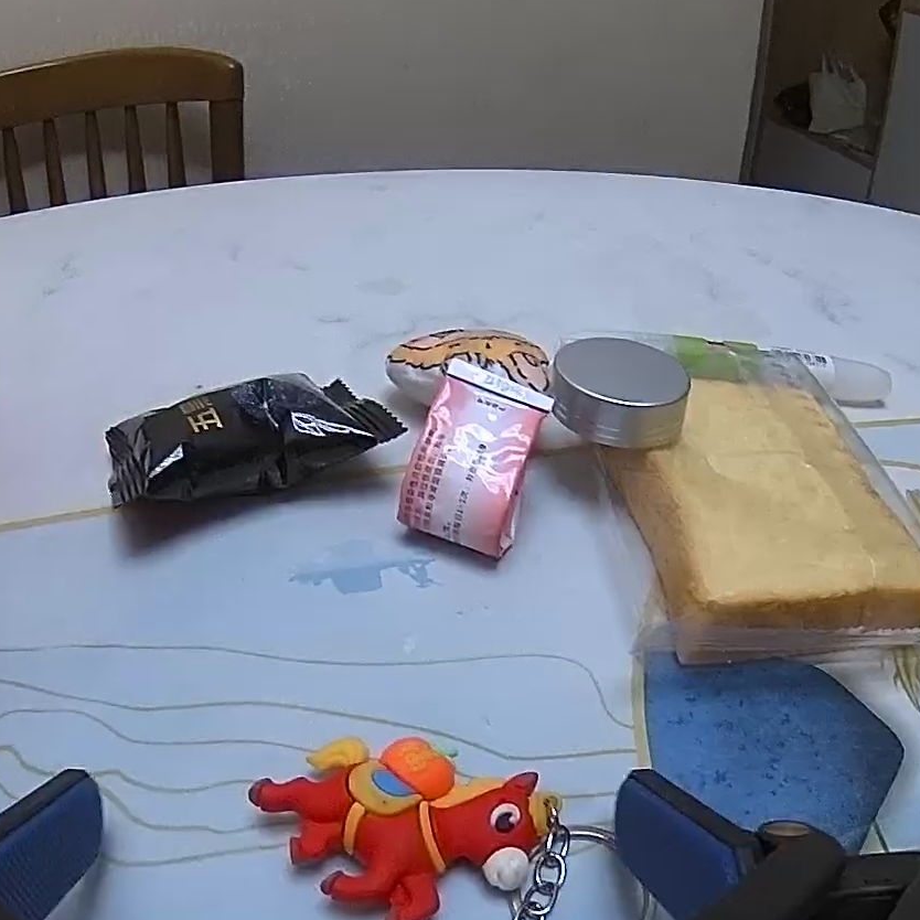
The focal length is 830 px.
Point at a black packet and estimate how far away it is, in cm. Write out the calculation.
Position in the image: (259, 435)
Endpoints: (111, 476), (379, 404)
Apparent size = √((379 - 111)² + (476 - 404)²) = 278 px
Physical size ≈ 7.9 cm
Distance = focal length · physical size / apparent size = 830 · 7.9 / 278 = 23.6 cm
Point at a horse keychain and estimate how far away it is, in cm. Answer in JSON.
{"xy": [400, 813], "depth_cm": 14.9}
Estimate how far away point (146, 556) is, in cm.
22.2
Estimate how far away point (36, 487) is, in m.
0.246
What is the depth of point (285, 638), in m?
0.201
